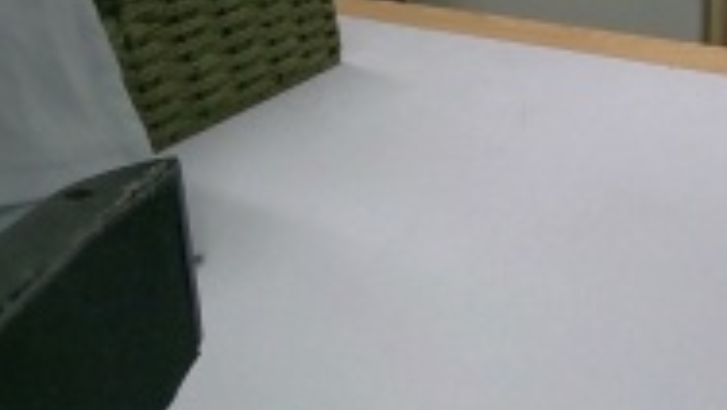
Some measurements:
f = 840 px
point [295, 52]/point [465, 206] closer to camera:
point [465, 206]
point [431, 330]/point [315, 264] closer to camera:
point [431, 330]
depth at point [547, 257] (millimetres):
346
